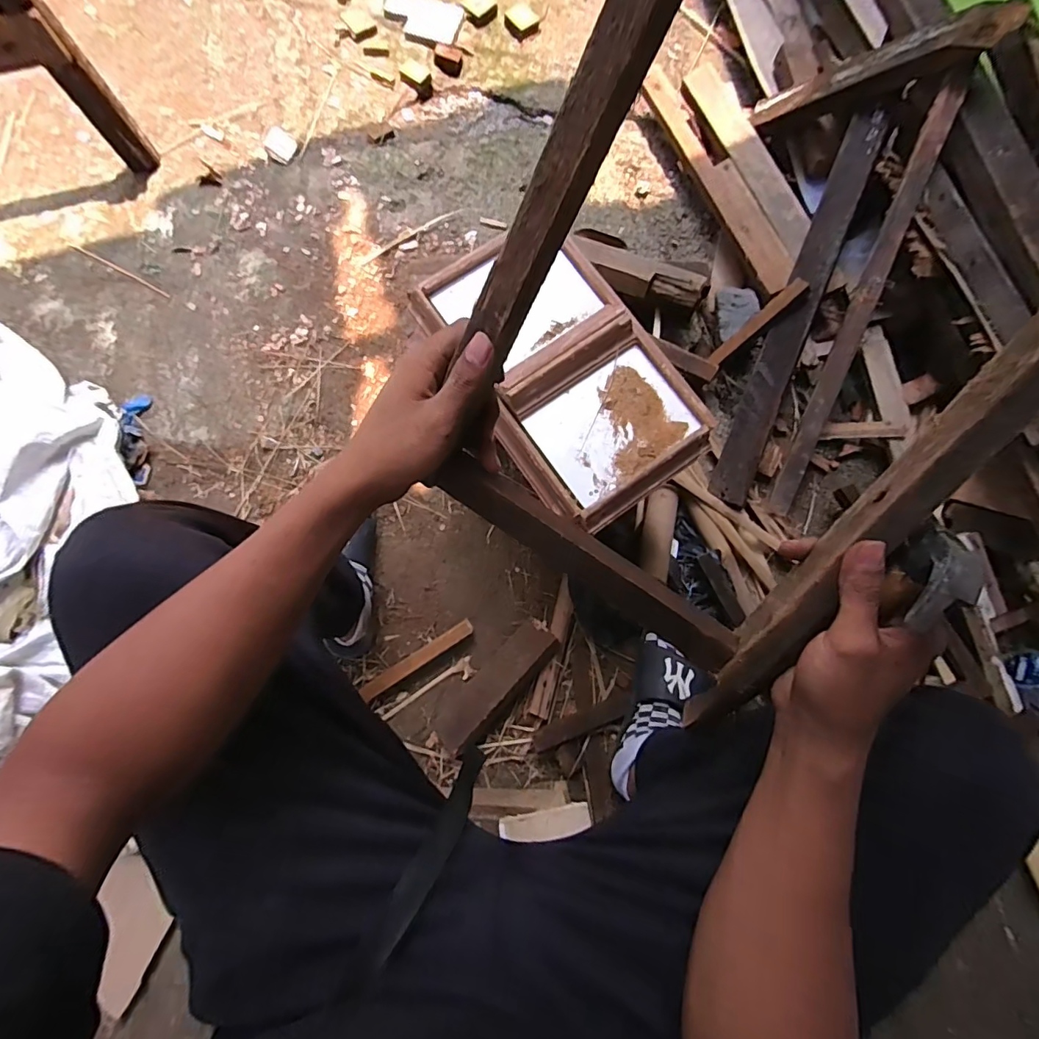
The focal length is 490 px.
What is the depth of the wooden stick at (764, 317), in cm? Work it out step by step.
Opposite edges: (714, 364), (805, 281)
True span ≈ 20.5 cm
Span in pixels = √((805 − 714)² + (364 − 281)²) = 123 px
Depth = focal length × true span / span in pixels = 490 × 20.5 / 123 = 81.7 cm
